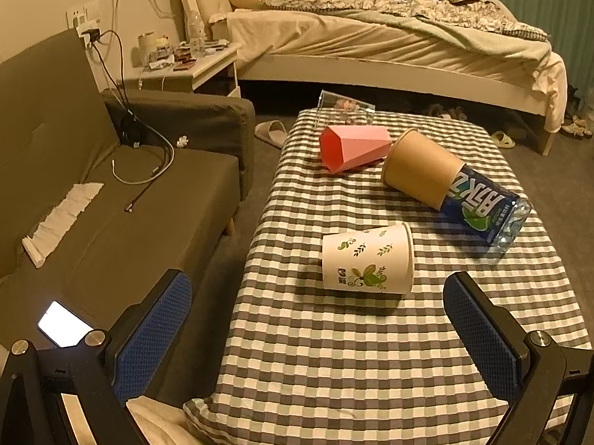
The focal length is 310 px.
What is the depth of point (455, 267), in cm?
31.9
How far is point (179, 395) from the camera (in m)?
0.586
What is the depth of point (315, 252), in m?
0.338
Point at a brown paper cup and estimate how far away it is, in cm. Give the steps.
Pixel: (418, 166)
Edge pixels: (406, 194), (435, 143)
Size in the image = sqrt((435 - 406)^2 + (194 - 143)^2) = 59 px
Real size: about 7.6 cm
Distance = focal length * real size / size in the image = 310 * 7.6 / 59 = 39.9 cm
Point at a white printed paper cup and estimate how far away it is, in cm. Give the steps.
Pixel: (371, 259)
Edge pixels: (322, 260), (413, 257)
Size in the image = sqrt((413 - 322)^2 + (260 - 257)^2) = 91 px
Real size: about 8.1 cm
Distance = focal length * real size / size in the image = 310 * 8.1 / 91 = 27.6 cm
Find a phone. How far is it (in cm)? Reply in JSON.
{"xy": [70, 332], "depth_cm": 38.8}
